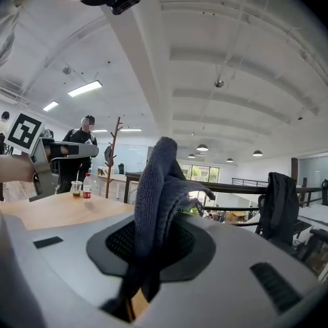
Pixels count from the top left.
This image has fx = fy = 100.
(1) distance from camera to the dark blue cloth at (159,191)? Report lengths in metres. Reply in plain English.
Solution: The camera is 0.08 metres from the dark blue cloth at (159,191).
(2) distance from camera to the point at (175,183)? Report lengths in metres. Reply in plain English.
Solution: The camera is 0.09 metres from the point at (175,183).
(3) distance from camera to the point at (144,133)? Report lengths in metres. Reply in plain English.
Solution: The camera is 5.40 metres from the point at (144,133).
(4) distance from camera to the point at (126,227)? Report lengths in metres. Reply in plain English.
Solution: The camera is 0.07 metres from the point at (126,227).
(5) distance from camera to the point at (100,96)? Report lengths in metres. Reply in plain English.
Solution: The camera is 2.70 metres from the point at (100,96).
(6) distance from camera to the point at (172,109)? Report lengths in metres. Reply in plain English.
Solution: The camera is 3.63 metres from the point at (172,109).
